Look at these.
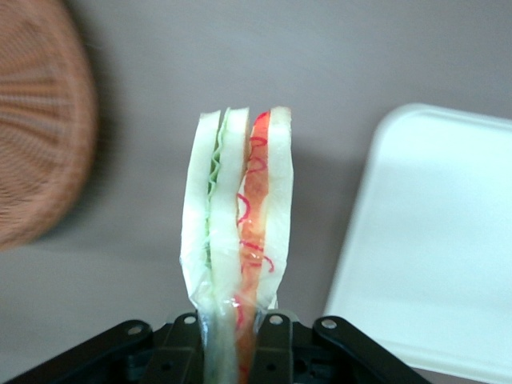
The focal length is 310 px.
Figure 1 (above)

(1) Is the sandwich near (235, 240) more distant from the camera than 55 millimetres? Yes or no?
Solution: Yes.
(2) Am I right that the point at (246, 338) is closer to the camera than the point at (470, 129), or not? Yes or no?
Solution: Yes.
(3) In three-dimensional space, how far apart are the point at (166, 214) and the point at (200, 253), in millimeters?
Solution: 212 millimetres.
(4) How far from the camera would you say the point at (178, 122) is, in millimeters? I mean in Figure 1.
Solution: 294 millimetres.
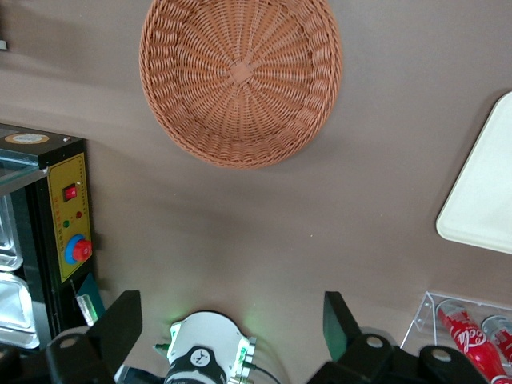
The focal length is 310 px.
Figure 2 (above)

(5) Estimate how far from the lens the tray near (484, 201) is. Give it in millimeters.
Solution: 535 millimetres.
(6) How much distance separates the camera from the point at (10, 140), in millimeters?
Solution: 506 millimetres.
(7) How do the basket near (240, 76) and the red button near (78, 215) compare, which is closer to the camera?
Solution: The basket.
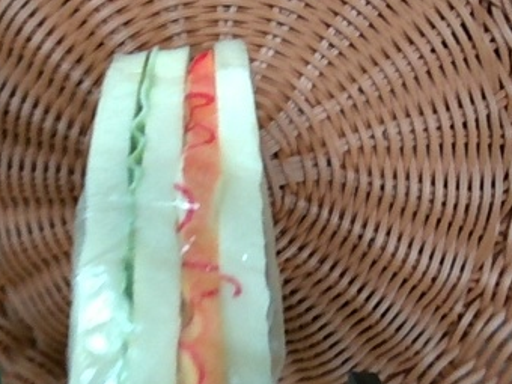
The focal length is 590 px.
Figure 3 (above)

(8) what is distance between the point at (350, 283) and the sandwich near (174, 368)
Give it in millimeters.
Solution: 114 millimetres.
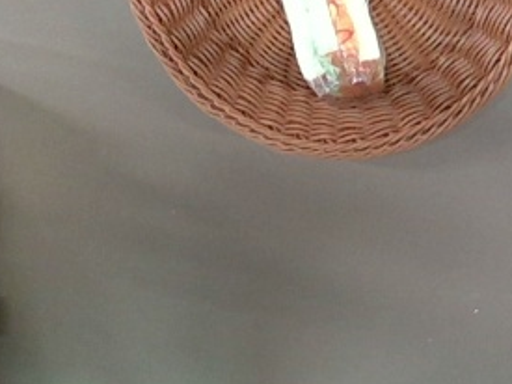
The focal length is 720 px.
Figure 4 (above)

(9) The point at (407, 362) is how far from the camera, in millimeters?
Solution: 647 millimetres.
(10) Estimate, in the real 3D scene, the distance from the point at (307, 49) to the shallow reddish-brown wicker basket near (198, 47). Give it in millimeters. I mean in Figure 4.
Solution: 128 millimetres.
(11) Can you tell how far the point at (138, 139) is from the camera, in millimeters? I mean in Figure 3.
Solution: 172 millimetres.
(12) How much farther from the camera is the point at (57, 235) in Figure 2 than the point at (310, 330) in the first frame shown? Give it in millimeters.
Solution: 422 millimetres.
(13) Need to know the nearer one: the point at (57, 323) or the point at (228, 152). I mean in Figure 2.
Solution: The point at (228, 152).
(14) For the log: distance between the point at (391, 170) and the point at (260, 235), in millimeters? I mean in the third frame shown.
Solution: 85 millimetres.
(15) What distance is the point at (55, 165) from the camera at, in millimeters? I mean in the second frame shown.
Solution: 502 millimetres.
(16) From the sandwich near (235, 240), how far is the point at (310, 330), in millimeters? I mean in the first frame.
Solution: 45 millimetres.
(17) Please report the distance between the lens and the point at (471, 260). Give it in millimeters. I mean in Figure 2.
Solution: 587 millimetres.
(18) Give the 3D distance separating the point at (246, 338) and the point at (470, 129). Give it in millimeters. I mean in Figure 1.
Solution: 273 millimetres.
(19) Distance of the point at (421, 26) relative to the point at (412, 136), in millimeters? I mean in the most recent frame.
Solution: 84 millimetres.
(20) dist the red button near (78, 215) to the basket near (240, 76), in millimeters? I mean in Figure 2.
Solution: 402 millimetres.
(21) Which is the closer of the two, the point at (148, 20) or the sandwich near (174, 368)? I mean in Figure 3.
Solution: The sandwich near (174, 368).
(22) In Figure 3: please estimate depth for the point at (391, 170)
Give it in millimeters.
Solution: 225 millimetres.
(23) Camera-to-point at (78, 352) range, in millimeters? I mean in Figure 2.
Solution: 100 millimetres.
